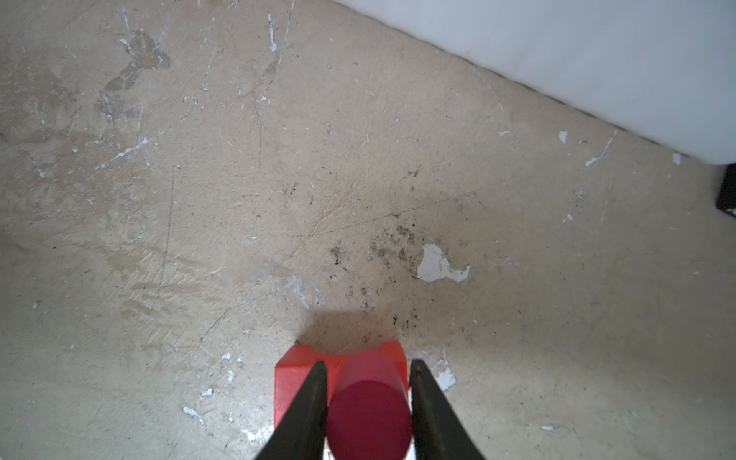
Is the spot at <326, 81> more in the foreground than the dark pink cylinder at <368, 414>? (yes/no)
No
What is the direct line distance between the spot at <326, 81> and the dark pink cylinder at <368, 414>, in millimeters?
It's about 167 millimeters.
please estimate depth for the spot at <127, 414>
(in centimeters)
Depth: 14.2 centimeters.
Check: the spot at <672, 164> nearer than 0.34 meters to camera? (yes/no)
Yes
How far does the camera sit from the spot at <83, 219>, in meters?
About 0.154 meters from the camera.
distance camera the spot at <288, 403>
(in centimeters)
Maybe 11.4 centimeters.
